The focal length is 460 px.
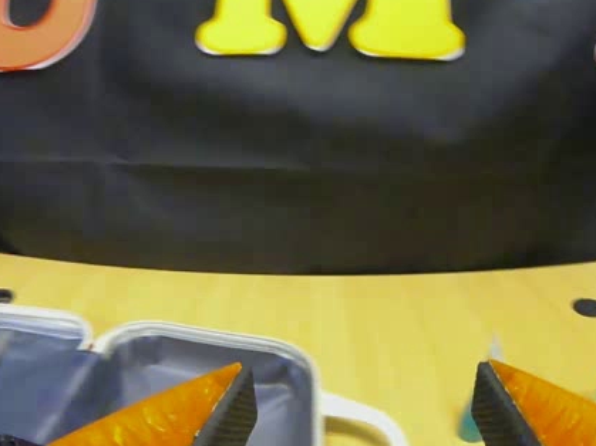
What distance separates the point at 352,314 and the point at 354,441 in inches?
8.49

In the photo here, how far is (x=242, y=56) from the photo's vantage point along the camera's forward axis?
0.527 meters

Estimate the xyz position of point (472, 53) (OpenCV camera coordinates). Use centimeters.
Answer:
(21.5, -24.2, 50.2)

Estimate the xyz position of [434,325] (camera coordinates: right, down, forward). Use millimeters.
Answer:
(157, 142, 510)

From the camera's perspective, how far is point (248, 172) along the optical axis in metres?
0.586

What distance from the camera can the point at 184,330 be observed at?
15.84 inches

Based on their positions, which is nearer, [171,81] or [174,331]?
[174,331]

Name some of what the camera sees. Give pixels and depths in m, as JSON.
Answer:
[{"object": "open suitcase", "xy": [93, 401], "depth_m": 0.333}, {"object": "table", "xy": [393, 330], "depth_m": 0.510}]

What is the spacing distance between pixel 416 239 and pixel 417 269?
56mm

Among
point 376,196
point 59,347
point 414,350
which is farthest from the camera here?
point 376,196

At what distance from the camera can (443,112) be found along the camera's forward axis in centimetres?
53.4

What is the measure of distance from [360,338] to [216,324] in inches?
6.69

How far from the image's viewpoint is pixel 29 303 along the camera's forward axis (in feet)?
1.758

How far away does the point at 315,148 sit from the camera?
0.565 metres

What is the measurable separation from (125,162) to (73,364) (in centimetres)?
34.3

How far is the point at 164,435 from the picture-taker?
0.336ft

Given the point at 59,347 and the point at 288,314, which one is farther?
the point at 288,314

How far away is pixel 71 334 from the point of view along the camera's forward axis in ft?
1.305
